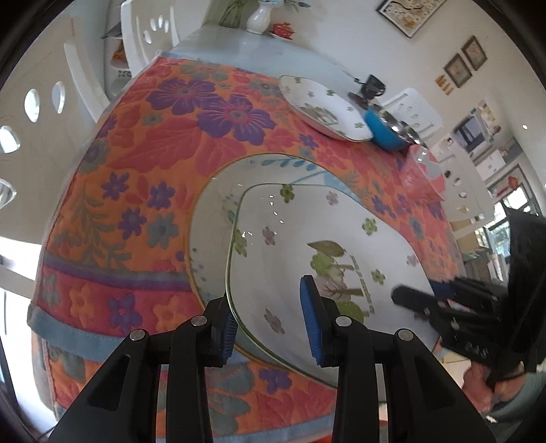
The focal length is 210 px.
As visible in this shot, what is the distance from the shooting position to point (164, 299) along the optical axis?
133 mm

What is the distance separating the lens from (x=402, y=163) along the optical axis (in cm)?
42.0

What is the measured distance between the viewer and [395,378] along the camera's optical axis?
0.050 metres

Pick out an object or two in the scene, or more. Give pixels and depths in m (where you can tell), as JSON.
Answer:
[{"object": "pink translucent bowl", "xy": [423, 170]}, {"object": "larger blue-trimmed plate", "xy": [218, 190], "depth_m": 0.156}, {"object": "square white forest-print plate", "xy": [307, 238], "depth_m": 0.173}, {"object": "blue steel-lined bowl", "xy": [389, 131], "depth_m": 0.333}]

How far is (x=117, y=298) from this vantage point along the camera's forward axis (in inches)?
4.61

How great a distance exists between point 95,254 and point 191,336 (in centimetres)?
12.2

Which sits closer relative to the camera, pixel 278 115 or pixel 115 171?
pixel 115 171

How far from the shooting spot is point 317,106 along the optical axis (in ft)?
1.159

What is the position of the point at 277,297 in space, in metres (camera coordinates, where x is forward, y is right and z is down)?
(0.131, 0.004, 0.045)

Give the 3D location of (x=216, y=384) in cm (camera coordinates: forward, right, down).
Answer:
(11.8, -3.9, 11.5)

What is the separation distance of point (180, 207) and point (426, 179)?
0.391m

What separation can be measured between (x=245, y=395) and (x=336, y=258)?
0.452 feet

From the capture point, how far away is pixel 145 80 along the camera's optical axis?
0.222 metres

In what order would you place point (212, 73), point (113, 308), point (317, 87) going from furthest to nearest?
point (317, 87)
point (212, 73)
point (113, 308)

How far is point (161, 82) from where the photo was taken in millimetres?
232

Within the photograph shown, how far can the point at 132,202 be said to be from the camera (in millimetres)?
152

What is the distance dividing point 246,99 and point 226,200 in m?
0.216

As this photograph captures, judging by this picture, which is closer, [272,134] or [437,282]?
[437,282]
